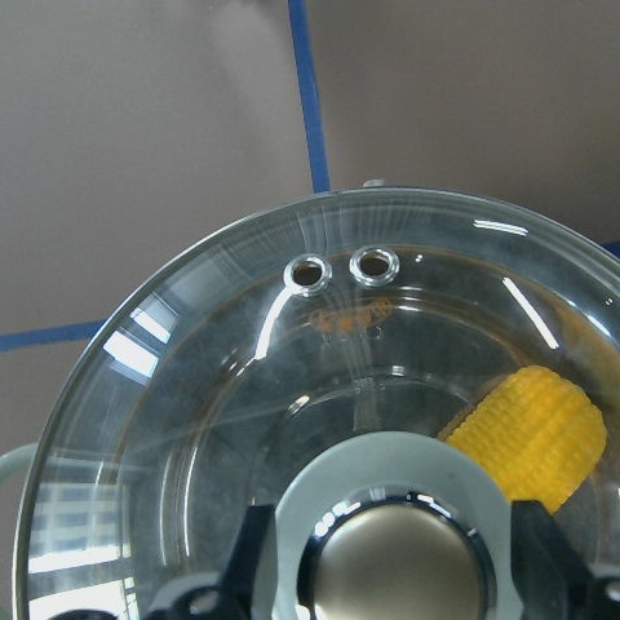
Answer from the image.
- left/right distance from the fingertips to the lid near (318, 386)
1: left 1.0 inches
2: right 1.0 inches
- 1
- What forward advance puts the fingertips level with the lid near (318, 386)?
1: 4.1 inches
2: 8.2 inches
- 1
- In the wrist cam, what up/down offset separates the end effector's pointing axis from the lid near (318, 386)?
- Up 0.6 inches.
